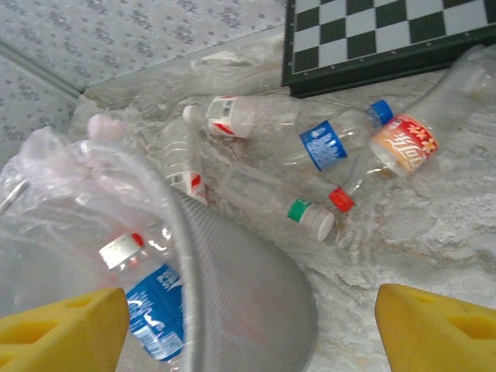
Query: Moving the green-label bottle @ (298,208) only sideways to close the gap with the orange-label bottle @ (403,143), does it go right or left?
Result: right
Query: If the green-label bottle @ (298,208)'s image x-coordinate (increasing rightward) were mistakenly reported using the orange-label bottle @ (403,143)'s, would the value be too large or too small?
Result: too large
